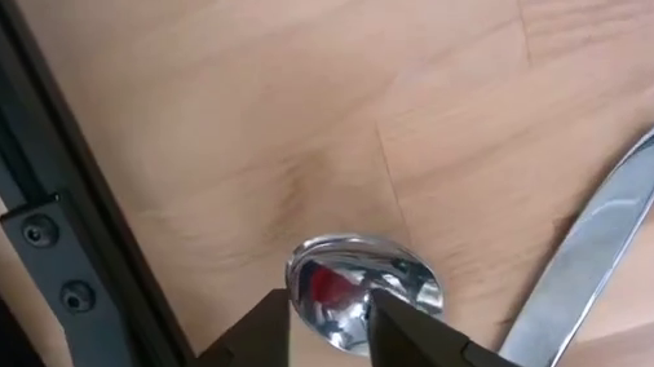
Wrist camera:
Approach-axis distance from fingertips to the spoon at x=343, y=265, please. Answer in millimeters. Close to 16 millimeters.
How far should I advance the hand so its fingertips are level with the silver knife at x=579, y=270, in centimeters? 2.5 centimeters ahead.
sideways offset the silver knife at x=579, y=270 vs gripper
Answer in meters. Should be 0.084 meters right.
